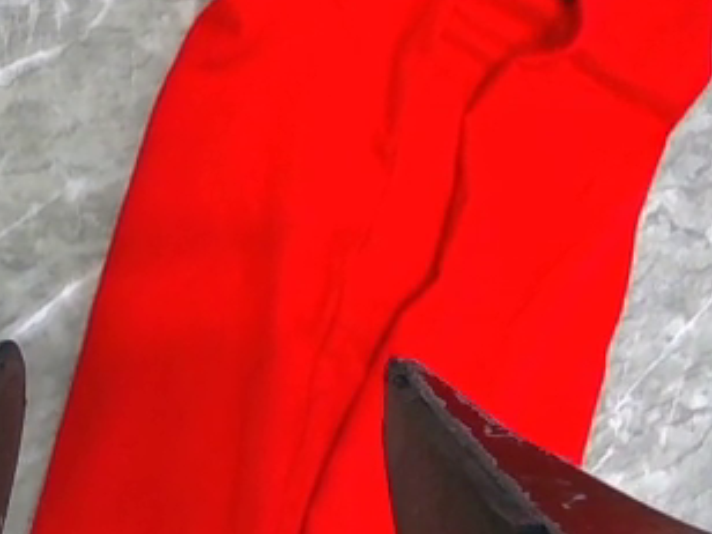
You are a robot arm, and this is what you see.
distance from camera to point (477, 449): 10.4 centimeters
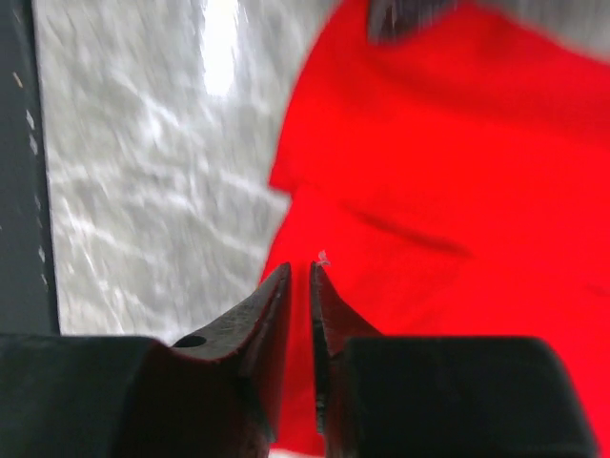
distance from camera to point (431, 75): 15.8 centimeters
